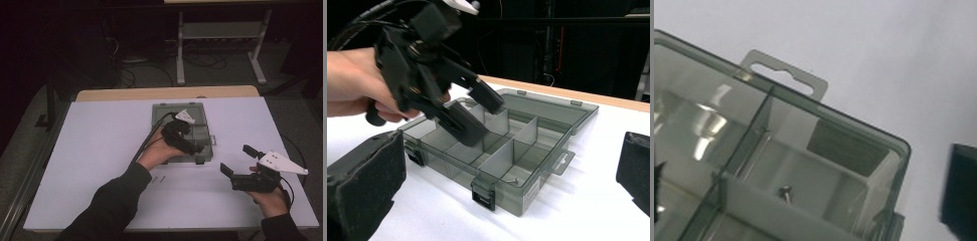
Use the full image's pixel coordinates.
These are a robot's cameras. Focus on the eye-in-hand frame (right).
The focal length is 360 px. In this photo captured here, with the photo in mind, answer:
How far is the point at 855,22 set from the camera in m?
0.256

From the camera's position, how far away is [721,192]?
0.143m

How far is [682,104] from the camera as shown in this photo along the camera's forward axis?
0.190 m

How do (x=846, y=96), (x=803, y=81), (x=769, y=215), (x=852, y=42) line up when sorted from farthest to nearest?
(x=852, y=42) > (x=846, y=96) > (x=803, y=81) > (x=769, y=215)

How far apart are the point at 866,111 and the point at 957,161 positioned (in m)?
0.125

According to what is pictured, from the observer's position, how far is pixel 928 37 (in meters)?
0.262

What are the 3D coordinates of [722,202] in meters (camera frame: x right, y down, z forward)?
(-0.041, 0.036, 0.153)

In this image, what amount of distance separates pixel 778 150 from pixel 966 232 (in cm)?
11.3

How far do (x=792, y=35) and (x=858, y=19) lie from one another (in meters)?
0.051

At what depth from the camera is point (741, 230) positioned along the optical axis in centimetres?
16.1

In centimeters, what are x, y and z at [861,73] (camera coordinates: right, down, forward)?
(2.8, -2.9, 23.2)

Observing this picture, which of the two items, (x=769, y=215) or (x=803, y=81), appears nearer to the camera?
(x=769, y=215)

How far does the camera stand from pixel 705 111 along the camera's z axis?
0.191 metres

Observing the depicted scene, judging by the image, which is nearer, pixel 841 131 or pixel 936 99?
pixel 841 131

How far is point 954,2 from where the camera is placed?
28.8 centimetres

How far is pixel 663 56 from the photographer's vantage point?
171 mm

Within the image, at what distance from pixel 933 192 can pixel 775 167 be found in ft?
0.276
